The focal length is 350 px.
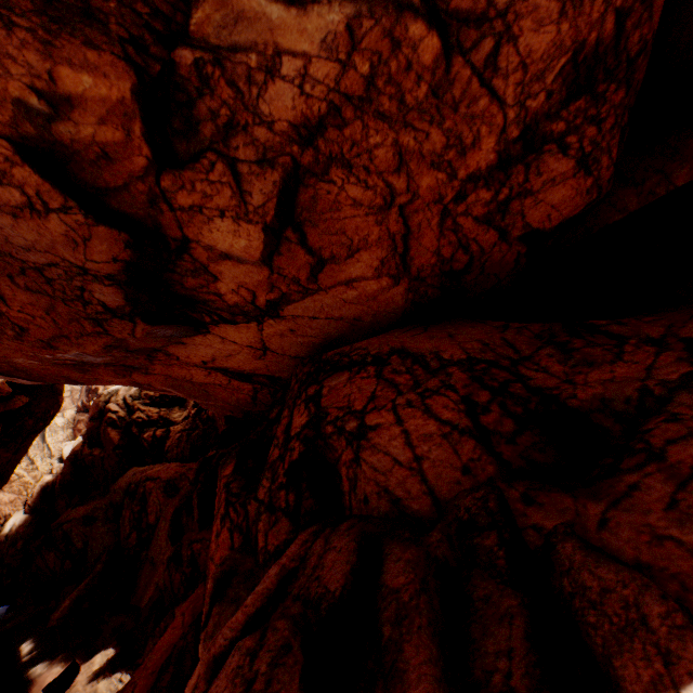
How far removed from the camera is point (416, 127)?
5.28 m

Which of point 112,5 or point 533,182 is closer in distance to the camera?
point 112,5

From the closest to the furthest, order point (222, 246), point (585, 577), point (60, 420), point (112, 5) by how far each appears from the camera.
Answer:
point (585, 577) < point (112, 5) < point (222, 246) < point (60, 420)

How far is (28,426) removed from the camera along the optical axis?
82.0ft

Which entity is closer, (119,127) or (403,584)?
(403,584)

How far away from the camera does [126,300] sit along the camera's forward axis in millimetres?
7746

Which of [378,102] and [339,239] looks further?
[339,239]

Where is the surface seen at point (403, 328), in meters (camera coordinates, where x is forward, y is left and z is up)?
(7.68, -1.26, 0.40)

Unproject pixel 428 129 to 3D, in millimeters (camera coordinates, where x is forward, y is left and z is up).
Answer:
(5316, -1254, 3331)

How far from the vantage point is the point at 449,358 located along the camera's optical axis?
5.74 meters

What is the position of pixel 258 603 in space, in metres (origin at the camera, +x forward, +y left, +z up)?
(3.80, 0.97, -2.82)

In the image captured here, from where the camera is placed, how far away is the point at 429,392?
543 cm

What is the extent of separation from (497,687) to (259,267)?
6.95 metres

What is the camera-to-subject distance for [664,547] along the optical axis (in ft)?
10.5

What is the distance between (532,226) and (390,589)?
6532 millimetres

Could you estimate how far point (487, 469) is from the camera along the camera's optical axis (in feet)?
15.5

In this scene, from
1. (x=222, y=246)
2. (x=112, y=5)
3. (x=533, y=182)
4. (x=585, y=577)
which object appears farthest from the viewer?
(x=222, y=246)

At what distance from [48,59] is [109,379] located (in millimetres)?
9433

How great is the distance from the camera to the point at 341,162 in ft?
18.4

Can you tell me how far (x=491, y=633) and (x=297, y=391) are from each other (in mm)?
5128

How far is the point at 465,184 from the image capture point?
5.97m

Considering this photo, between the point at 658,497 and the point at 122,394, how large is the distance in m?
45.4

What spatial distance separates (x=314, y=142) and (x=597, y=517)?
6.21m
